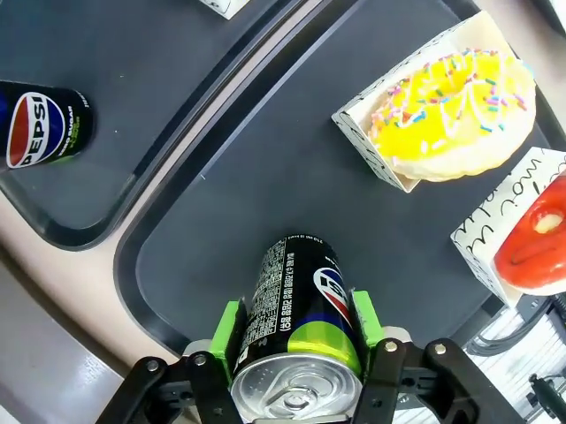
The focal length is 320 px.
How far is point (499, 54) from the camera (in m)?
0.109
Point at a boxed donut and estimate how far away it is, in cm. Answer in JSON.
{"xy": [511, 238], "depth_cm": 16.9}
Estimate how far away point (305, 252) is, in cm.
16.4
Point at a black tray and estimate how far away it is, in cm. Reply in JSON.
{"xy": [271, 171], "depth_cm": 20.2}
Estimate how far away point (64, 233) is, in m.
0.210
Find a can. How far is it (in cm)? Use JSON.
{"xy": [297, 370], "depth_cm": 9.6}
